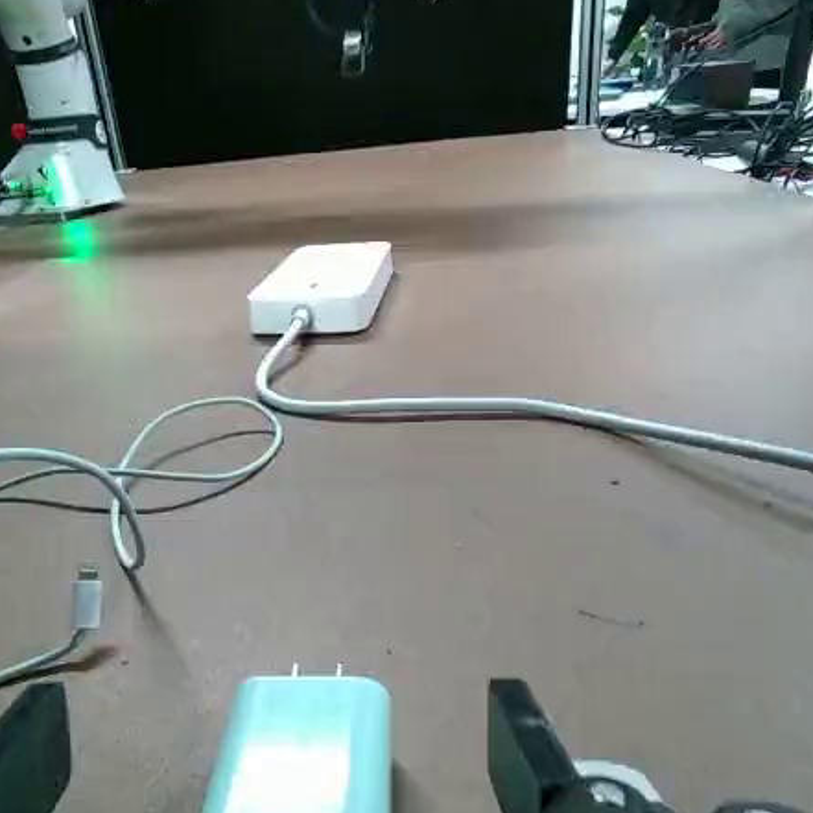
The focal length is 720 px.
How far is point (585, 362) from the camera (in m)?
0.419
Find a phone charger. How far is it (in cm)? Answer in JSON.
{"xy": [297, 777], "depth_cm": 16.1}
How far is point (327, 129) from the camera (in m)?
1.721
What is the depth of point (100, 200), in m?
1.182
